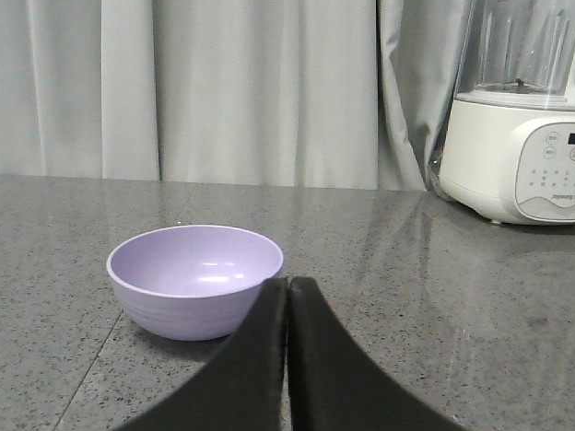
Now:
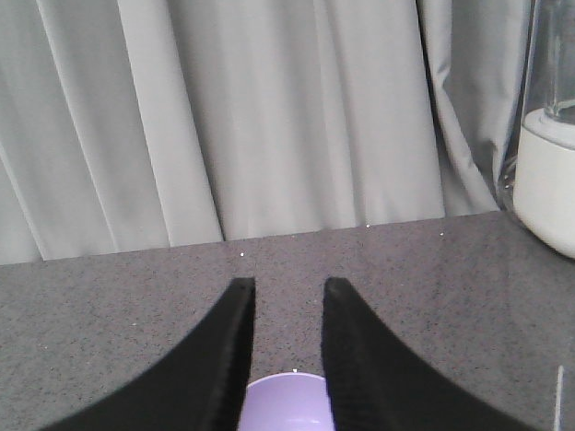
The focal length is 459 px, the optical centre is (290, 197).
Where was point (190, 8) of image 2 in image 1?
out of view
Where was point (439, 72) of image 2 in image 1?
[387, 43]
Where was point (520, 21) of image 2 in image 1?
[462, 12]
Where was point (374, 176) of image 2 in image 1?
[318, 139]
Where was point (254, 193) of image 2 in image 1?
[200, 138]
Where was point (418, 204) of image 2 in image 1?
[355, 173]
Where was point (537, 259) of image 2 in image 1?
[455, 218]
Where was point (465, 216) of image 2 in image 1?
[396, 191]
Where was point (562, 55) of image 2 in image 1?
[494, 46]
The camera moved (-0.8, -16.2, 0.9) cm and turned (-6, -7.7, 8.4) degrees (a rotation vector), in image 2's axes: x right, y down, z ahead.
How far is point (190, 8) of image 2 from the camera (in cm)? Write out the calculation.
In image 1: out of view, so can't triangulate
Depth by eye ~ 68.5 cm
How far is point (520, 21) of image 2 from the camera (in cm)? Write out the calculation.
In image 1: (462, 12)
Lens distortion: small
Without the rotation = (462, 12) rotated by (6, 7.7, -8.4) degrees = (511, -91)
Parallax in y = -91 - 21 = -112 px
Pixels from centre = -91 - 197 = -288 px
Depth = (focal length * move down - pixels from centre * move ahead) / parallax = (459 * (-16.2) - (-288) * 0.9) / (-112) = (-7435.8 - (-259.2)) / (-112) = -7176.6 / (-112) = 64.1 cm
